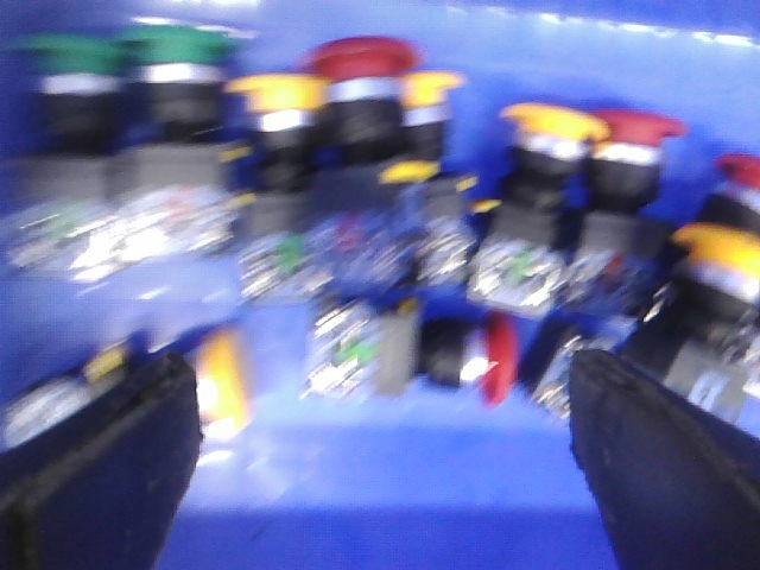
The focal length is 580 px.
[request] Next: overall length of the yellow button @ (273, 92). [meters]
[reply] 0.027 meters.
